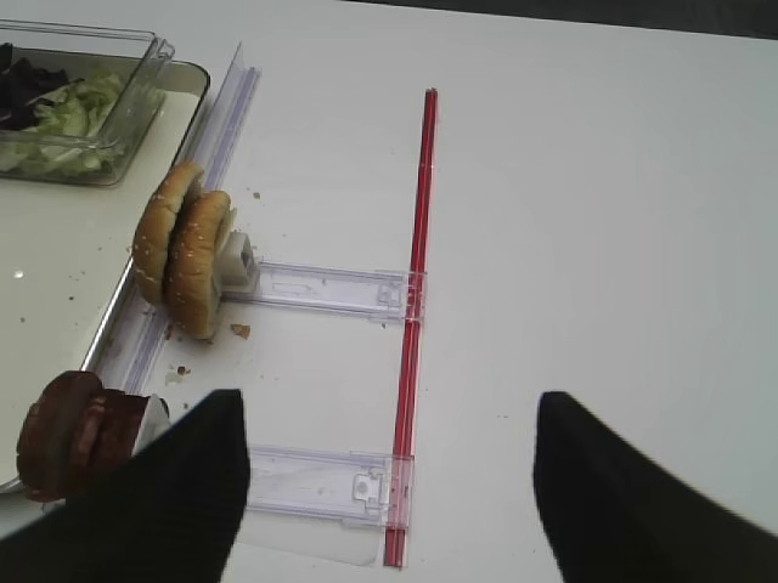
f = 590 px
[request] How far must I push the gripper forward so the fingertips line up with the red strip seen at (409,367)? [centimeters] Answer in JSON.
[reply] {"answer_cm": 22.6}
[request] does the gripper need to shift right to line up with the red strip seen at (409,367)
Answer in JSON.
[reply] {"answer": true}
